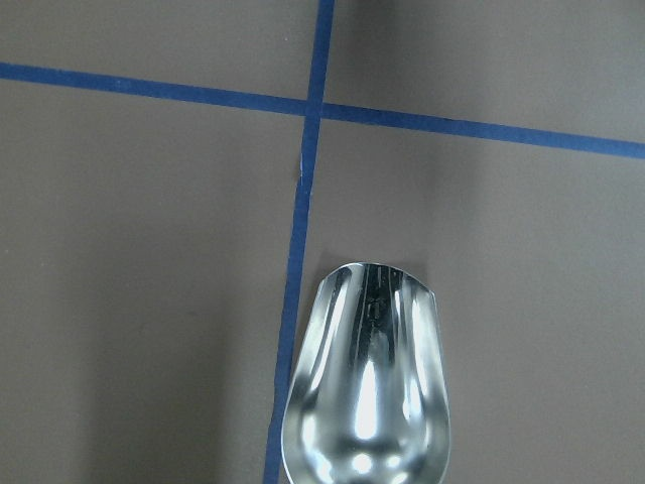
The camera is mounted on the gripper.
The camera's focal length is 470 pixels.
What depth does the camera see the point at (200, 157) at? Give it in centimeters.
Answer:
30.0cm
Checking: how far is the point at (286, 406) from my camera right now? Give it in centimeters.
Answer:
29.2cm
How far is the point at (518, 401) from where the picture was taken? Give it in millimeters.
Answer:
317mm
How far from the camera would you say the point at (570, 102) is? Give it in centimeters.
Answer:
31.4cm
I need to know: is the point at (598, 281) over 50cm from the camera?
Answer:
no
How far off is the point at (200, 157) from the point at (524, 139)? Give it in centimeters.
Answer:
21.5cm
